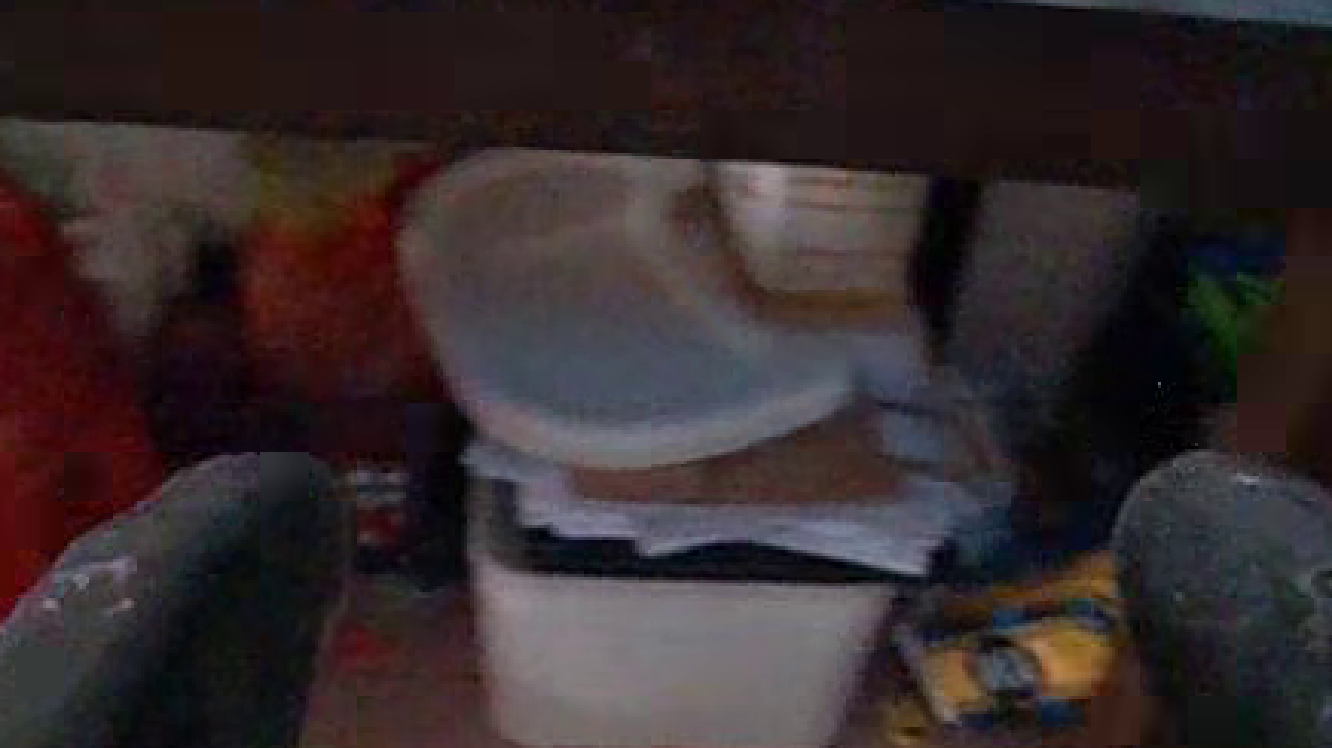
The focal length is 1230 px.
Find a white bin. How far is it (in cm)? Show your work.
Pixel: (600, 664)
Edge pixels: (476, 609), (851, 699)
Span in the image = sqrt((851 - 476)^2 + (699 - 609)^2) = 386 px
Real span: about 31.2 cm
Distance from the camera = focal length * real span / span in the image = 1230 * 31.2 / 386 = 99.4 cm
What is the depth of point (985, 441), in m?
0.992
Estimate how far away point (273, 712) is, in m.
0.084
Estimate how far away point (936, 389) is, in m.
1.040
